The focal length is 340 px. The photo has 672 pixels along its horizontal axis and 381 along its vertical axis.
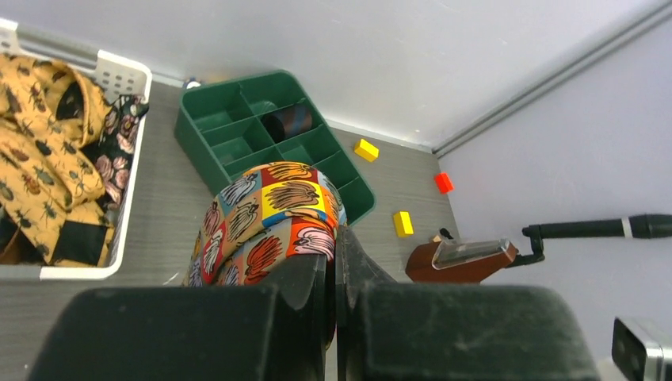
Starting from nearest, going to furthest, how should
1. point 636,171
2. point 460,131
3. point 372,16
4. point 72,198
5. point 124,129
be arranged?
point 72,198
point 124,129
point 372,16
point 636,171
point 460,131

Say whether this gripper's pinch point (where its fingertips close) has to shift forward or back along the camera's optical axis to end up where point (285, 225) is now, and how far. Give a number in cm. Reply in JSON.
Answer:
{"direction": "back", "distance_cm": 3.1}

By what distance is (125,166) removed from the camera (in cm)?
40.5

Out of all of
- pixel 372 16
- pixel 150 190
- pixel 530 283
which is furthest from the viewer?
pixel 530 283

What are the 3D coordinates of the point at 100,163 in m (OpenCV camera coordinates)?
(-0.281, -0.032, 0.405)

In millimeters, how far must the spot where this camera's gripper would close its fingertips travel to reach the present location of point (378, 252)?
561

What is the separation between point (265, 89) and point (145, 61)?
0.20 m

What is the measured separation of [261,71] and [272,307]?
0.64 meters

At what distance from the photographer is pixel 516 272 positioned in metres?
0.78

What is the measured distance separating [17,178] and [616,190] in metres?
0.92

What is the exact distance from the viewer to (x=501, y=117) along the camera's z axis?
84.8cm

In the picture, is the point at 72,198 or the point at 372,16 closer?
the point at 72,198

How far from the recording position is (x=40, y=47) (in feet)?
1.37

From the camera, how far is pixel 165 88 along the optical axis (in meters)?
0.57

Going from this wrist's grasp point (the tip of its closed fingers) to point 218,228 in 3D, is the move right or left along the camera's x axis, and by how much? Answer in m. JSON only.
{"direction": "left", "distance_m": 0.043}

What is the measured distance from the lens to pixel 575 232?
65.3 centimetres

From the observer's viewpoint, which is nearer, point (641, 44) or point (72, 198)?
point (72, 198)

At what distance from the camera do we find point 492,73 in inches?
28.78

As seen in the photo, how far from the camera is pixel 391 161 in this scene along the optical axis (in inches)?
33.14

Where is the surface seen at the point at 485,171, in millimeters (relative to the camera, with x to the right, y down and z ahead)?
(385, -50, 881)

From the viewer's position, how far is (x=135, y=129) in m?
0.43

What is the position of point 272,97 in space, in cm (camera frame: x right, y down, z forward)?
(-12.3, -18.0, 65.7)

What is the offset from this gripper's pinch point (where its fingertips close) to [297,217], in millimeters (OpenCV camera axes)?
(-10, -9, -29)

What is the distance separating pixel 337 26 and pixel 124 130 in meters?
0.36

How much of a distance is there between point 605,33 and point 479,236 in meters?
0.50

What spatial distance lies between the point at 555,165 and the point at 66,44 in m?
0.89

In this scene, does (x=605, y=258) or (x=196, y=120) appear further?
(x=605, y=258)
